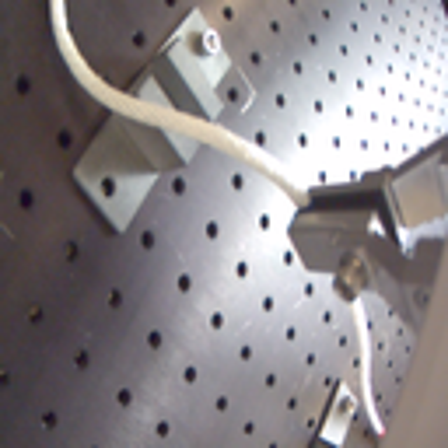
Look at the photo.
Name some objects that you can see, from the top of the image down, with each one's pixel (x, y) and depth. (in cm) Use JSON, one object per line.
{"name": "white rope", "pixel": [148, 113], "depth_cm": 12.2}
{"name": "metal bracket", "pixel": [120, 166], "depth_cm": 14.7}
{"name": "metal bracket", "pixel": [334, 425], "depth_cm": 23.3}

